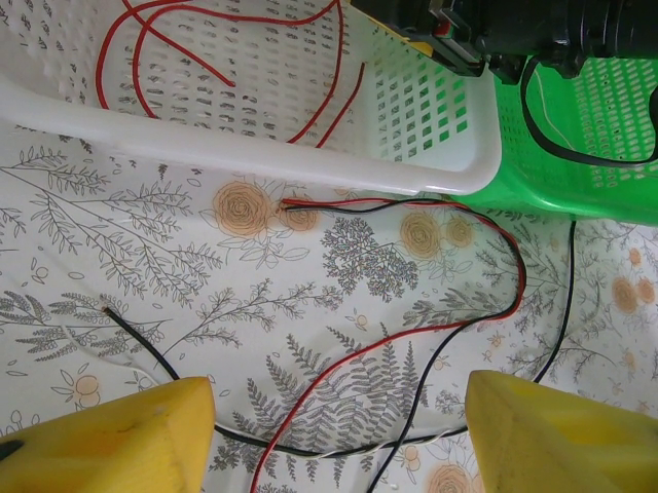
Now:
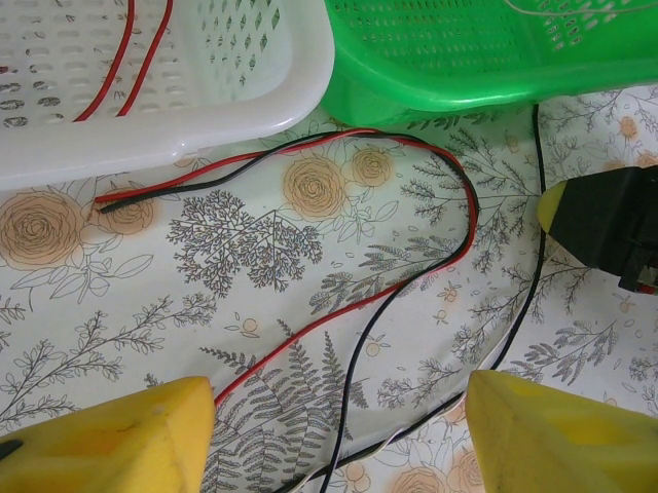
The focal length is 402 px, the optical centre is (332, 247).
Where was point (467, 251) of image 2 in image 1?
[513, 312]
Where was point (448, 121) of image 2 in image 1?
[514, 215]
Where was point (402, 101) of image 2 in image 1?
[523, 196]
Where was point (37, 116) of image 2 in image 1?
[260, 133]
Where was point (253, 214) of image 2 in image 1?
[378, 241]
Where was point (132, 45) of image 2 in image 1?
[329, 106]
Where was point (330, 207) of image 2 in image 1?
[428, 253]
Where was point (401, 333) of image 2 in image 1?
[459, 358]
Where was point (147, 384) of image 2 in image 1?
[287, 341]
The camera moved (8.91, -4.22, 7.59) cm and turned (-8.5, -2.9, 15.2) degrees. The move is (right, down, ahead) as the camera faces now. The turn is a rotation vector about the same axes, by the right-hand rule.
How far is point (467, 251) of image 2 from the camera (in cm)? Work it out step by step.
In image 1: (513, 312)
Lens distortion: small
With the camera's turn undone = (513, 312) rotated by (8.5, 2.9, -15.2) degrees = (540, 200)
Parallax in x = 540 - 467 = 73 px
Pixels from centre = 540 - 332 = 208 px
Depth = (focal length · move right - pixels from centre · move ahead) / parallax = (402 · 8.91 - 208 · 7.59) / 73 = (3581.82 - 1578.72) / 73 = 2003.1 / 73 = 27.4 cm
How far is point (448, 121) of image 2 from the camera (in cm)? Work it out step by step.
In image 1: (514, 215)
Lens distortion: small
With the camera's turn undone = (514, 215) rotated by (8.5, 2.9, -15.2) degrees = (521, 100)
Parallax in x = 521 - 448 = 73 px
Pixels from centre = 521 - 332 = 189 px
Depth = (focal length · move right - pixels from centre · move ahead) / parallax = (402 · 8.91 - 189 · 7.59) / 73 = (3581.82 - 1434.51) / 73 = 2147.31 / 73 = 29.4 cm
